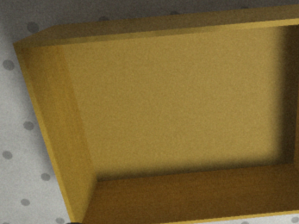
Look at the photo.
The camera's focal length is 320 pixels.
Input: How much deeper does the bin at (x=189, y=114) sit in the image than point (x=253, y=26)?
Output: 8.7 centimetres
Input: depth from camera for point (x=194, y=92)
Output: 24.4 centimetres
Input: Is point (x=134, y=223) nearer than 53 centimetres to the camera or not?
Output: Yes
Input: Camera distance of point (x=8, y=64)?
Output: 25.2 centimetres
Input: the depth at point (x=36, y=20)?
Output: 23.7 centimetres
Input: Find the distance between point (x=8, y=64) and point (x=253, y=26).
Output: 17.8 centimetres
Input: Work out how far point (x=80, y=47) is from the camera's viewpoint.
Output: 23.8 centimetres
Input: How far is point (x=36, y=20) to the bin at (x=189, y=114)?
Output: 12.6 centimetres
